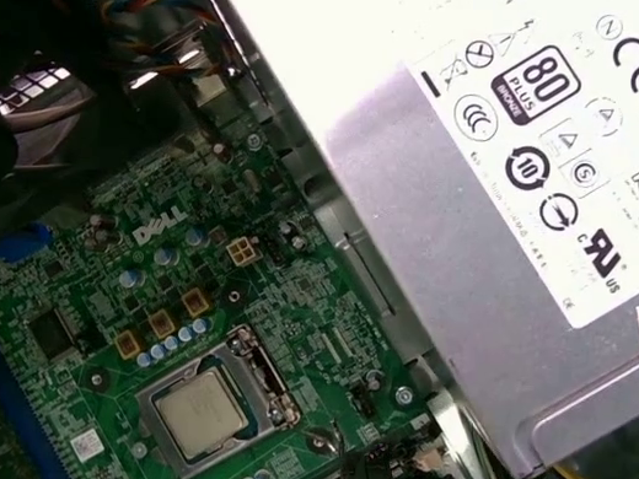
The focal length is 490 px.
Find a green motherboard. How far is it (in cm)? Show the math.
Location: (189, 338)
Opposite edges: (47, 437), (339, 258)
Size in pixels = sqrt((339 - 47)^2 + (437 - 258)^2) = 342 px
Physical size ≈ 15.9 cm
Distance = focal length * physical size / size in pixels = 490 * 15.9 / 342 = 22.8 cm
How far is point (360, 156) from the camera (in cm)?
7.7
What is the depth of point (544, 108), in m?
0.07
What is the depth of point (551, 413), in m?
0.07
